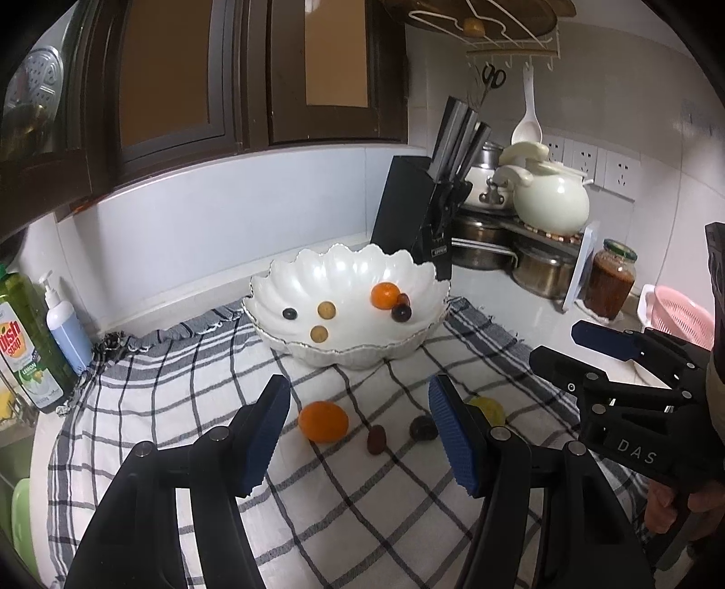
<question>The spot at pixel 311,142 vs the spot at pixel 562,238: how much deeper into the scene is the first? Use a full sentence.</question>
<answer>How much farther the spot at pixel 311,142 is than the spot at pixel 562,238 from the camera: 10.3 cm.</answer>
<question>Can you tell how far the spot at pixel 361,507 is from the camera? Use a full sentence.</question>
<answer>The camera is separated from the spot at pixel 361,507 by 19.3 cm.</answer>
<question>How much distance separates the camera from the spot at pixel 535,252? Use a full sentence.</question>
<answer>The spot at pixel 535,252 is at a depth of 44.0 cm.</answer>
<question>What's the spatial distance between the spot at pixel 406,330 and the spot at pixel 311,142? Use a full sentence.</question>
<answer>Measured in 3D, the distance from the spot at pixel 406,330 to the spot at pixel 311,142 is 41.9 cm.</answer>
